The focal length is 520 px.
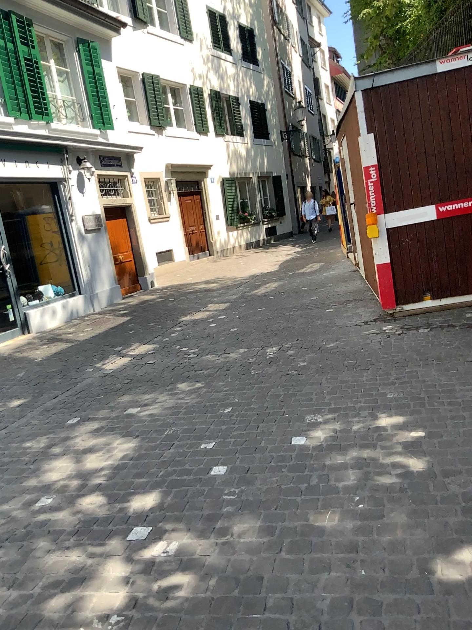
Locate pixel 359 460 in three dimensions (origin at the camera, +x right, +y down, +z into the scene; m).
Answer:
(0.64, 0.77, 2.74)

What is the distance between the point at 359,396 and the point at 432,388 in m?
0.48

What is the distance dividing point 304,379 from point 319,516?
190cm

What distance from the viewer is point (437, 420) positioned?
299 cm

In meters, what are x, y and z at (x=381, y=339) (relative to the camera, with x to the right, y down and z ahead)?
(1.33, 0.24, 4.83)

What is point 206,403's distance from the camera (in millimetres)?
4047

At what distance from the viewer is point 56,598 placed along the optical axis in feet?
6.96

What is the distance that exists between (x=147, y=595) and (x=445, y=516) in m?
1.24

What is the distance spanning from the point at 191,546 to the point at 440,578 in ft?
3.36

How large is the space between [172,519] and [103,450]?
1144mm

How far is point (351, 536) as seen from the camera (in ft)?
7.06

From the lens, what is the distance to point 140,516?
2.60m

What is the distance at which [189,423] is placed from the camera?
371 cm

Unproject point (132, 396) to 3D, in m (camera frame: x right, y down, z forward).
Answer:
(-0.90, 0.72, 4.54)

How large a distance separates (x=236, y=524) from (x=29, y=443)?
2.14 metres

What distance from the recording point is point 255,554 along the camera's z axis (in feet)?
7.11

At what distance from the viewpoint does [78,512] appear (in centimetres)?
277

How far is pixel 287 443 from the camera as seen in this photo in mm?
3111
